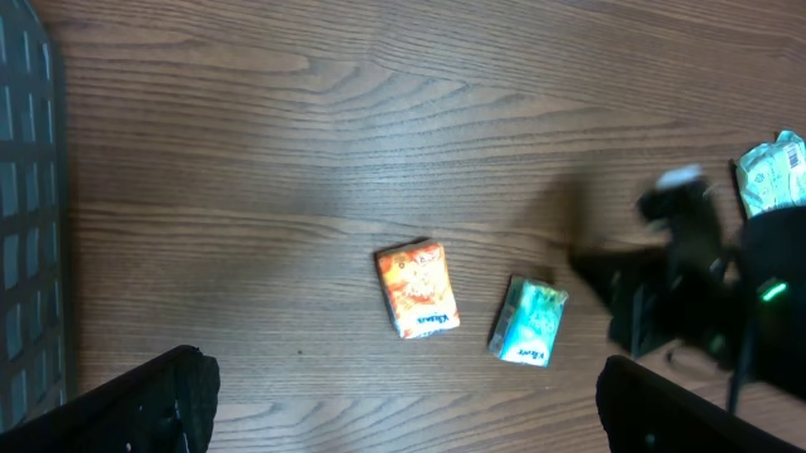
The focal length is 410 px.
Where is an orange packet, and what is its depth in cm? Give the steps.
Location: (412, 264)
Endpoints: (407, 245), (430, 334)
Span in pixels = sqrt((430 - 407)**2 + (334 - 245)**2) = 92 px
Real span ~ 7.8 cm
Depth = focal length * real span / span in pixels = 410 * 7.8 / 92 = 34.8 cm
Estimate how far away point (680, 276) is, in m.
0.29
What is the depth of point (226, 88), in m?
0.30
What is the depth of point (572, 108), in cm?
37.3
